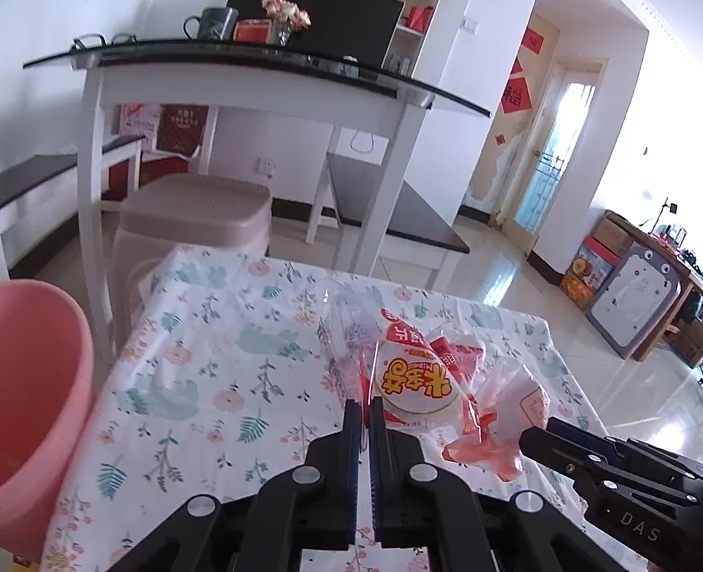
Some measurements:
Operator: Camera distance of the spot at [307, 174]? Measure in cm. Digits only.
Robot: 177.2
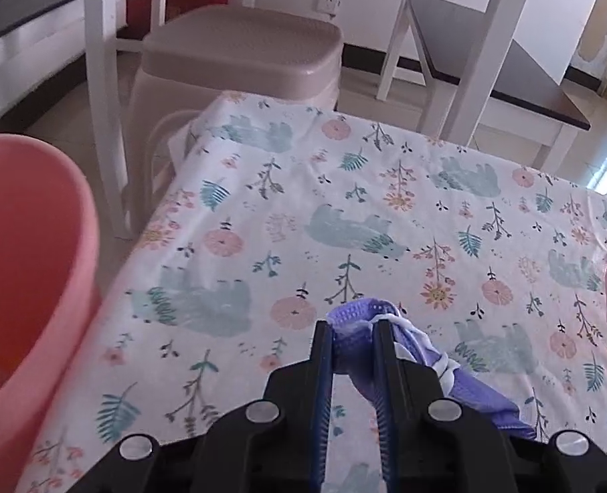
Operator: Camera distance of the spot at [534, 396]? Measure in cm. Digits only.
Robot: 19.5
